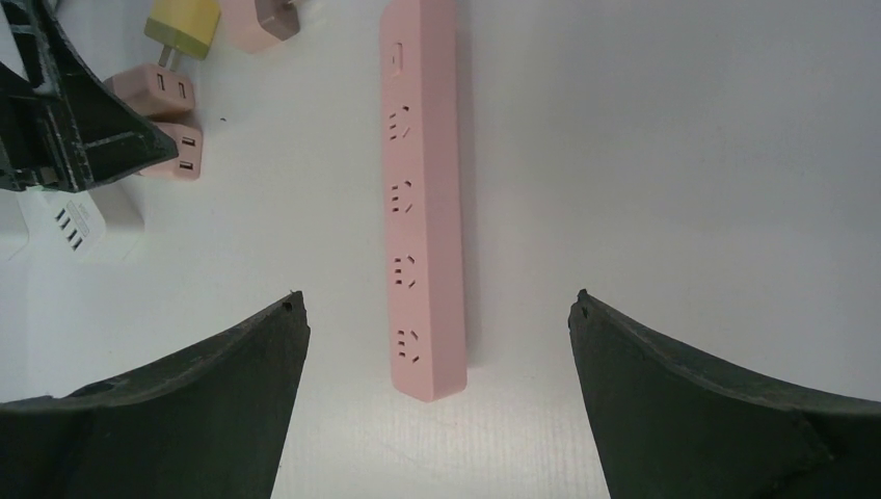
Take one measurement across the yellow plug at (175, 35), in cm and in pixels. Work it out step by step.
True size ≈ 4.6 cm
Opposite edges: (148, 35), (213, 35)
Size in pixels = 213 - 148 = 65 px
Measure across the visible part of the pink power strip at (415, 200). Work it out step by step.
True size ≈ 4.4 cm
Opposite edges: (385, 201), (459, 199)
Size in pixels = √((459 - 385)² + (201 - 199)²) = 74 px
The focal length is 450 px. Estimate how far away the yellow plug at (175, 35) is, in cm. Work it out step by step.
Depth = focal length · true size / size in pixels = 450 · 4.6 / 65 = 31.8 cm
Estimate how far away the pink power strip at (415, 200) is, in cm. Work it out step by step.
Depth = focal length · true size / size in pixels = 450 · 4.4 / 74 = 26.8 cm
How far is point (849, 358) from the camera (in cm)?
21.3
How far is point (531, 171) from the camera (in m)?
0.262
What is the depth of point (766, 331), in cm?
22.4
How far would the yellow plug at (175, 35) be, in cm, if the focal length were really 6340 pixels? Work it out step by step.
Depth = focal length · true size / size in pixels = 6340 · 4.6 / 65 = 448.7 cm
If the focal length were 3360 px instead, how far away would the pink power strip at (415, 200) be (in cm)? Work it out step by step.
Depth = focal length · true size / size in pixels = 3360 · 4.4 / 74 = 199.8 cm
